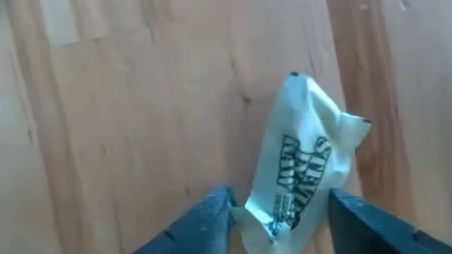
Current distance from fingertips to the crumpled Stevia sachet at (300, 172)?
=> Around 0.7 inches
